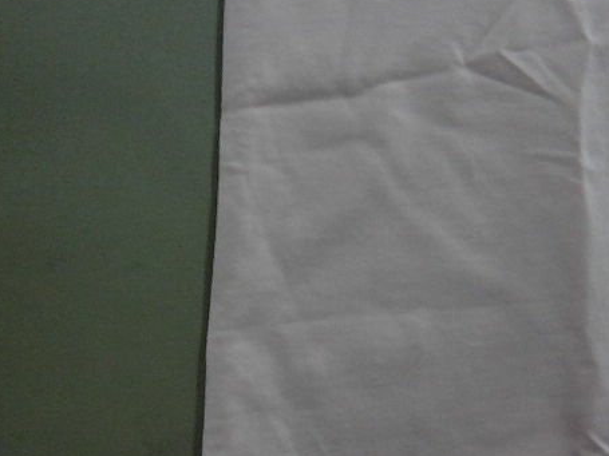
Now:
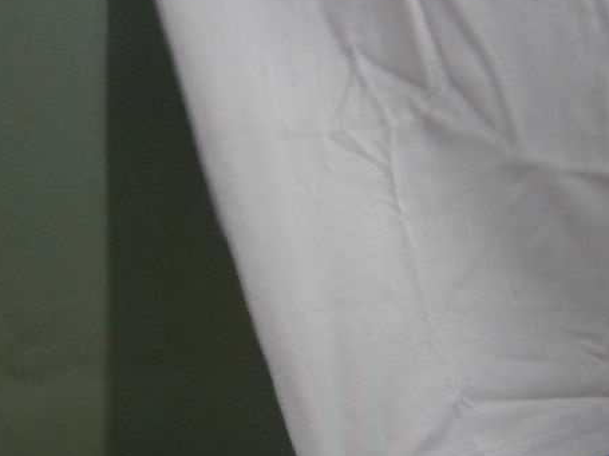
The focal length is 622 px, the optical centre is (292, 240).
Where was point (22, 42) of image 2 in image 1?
[152, 25]
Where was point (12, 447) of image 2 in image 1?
out of view
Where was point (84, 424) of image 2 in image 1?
out of view
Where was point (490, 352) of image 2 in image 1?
out of view
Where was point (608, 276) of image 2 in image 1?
out of view
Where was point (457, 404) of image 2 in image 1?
out of view
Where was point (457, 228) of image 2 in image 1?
out of view
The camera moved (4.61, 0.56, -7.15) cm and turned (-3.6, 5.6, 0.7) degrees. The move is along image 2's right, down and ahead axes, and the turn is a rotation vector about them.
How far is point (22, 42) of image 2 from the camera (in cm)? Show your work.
In image 1: (152, 25)
Lens distortion: small
Corrected for the turn = (152, 25) rotated by (3.6, -5.6, -0.7) degrees = (79, -24)
Disparity in y = -24 - 42 = -66 px
Pixels from centre = -24 - 240 = -264 px
Depth = (focal length · move down - pixels from centre · move ahead) / disparity = (622 · 0.56 - (-264) · (-7.15)) / (-66) = (348.32 - 1887.6) / (-66) = -1539.28 / (-66) = 23.3 cm
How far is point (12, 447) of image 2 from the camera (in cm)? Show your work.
In image 1: out of view, so can't triangulate
Depth ≈ 23.2 cm
